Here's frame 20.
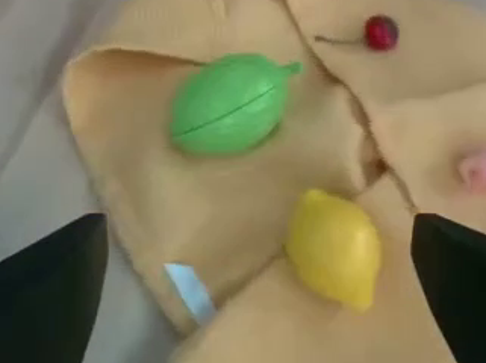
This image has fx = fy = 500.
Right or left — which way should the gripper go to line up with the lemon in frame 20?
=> Right.
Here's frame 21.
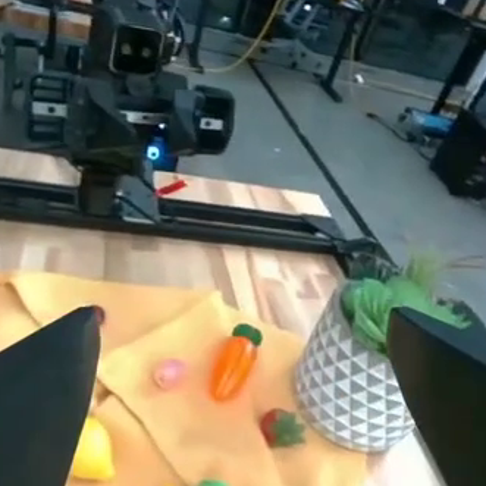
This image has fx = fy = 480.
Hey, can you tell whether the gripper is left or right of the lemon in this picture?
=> Right.
